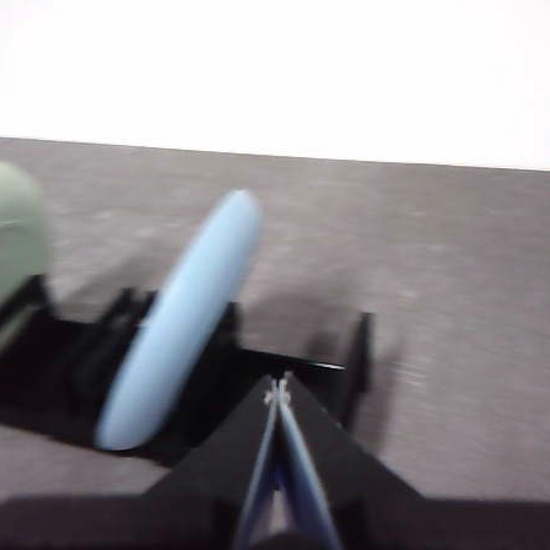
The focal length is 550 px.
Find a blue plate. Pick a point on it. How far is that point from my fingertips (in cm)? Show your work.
Where the fingertips would meet: at (278, 390), depth: about 13.4 cm
Blue plate: at (177, 338), depth: about 31.1 cm
Ahead = object depth - fingertip depth = 31.1 - 13.4 = 17.7 cm
Right of the fingertips: about -5.7 cm
Down from the fingertips: about 0.5 cm
Straight-line distance = sqrt(ahead^2 + right^2 + down^2) = sqrt(17.7^2 + (-5.7)^2 + 0.5^2) = 18.6 cm
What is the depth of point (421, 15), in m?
0.657
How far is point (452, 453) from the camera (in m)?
0.404
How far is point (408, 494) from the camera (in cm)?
8.1
